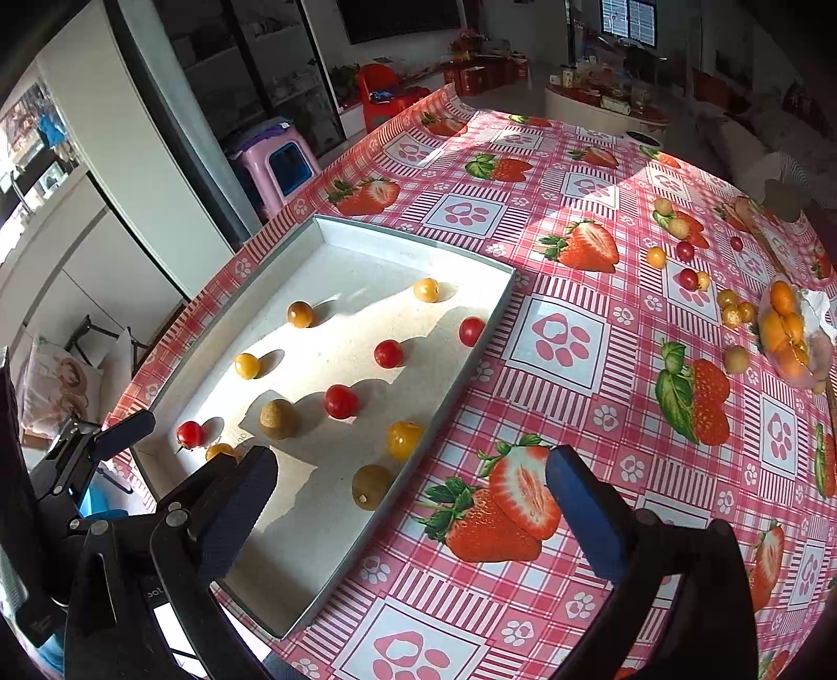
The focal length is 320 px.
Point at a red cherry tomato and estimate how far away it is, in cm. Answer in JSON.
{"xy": [341, 402], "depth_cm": 20.1}
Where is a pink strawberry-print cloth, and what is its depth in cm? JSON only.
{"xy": [570, 364], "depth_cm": 21.0}
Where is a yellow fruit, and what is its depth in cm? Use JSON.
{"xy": [655, 256], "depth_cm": 23.0}
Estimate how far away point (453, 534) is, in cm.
16.8
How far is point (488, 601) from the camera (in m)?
0.143
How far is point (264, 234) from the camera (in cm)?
28.5
